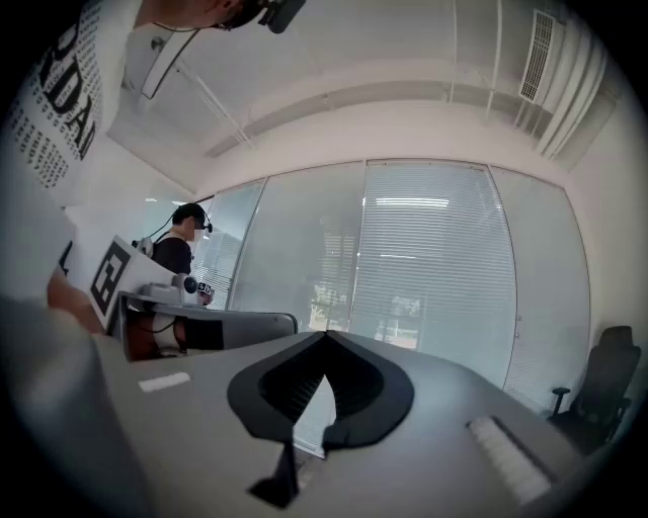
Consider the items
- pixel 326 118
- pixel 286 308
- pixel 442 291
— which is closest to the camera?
pixel 442 291

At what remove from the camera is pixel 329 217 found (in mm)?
1108

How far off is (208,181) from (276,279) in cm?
227.5

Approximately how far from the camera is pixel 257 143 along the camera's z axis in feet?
5.780

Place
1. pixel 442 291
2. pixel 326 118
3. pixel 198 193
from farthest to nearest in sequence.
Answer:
pixel 198 193, pixel 326 118, pixel 442 291

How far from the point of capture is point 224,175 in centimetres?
183.1

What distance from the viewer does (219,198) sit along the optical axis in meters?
1.741

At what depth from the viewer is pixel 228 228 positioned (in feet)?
4.884

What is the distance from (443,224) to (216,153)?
10.747ft

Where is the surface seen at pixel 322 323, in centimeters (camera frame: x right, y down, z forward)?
(-1.7, 42.7, 93.1)

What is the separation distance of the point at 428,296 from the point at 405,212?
0.553m

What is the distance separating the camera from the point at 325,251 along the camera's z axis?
3.440 ft

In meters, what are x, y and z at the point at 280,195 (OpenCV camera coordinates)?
(-0.409, -0.564, 1.333)

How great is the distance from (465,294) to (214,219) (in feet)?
8.225

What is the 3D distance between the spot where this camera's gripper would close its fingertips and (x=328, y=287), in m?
0.884

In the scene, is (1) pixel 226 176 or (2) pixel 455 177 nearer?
(2) pixel 455 177

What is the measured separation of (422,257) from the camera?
0.832 m

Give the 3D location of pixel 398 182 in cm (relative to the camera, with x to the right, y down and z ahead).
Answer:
(53.9, -54.5, 100.0)

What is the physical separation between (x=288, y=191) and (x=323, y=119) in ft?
3.546

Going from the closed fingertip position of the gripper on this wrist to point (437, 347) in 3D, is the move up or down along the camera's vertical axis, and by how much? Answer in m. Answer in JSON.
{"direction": "down", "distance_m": 0.462}

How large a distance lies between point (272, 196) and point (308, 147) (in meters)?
0.647

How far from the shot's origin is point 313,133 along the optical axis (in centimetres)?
142.7

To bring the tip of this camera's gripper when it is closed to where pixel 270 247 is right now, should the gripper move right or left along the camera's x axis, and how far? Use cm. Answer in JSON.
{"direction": "left", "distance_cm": 43.9}

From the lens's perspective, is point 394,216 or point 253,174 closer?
point 394,216

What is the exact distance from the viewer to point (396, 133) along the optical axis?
109.9cm

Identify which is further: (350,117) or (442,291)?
(350,117)

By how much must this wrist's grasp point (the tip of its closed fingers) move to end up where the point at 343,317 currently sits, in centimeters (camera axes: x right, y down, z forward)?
(12.1, 32.0, 79.3)
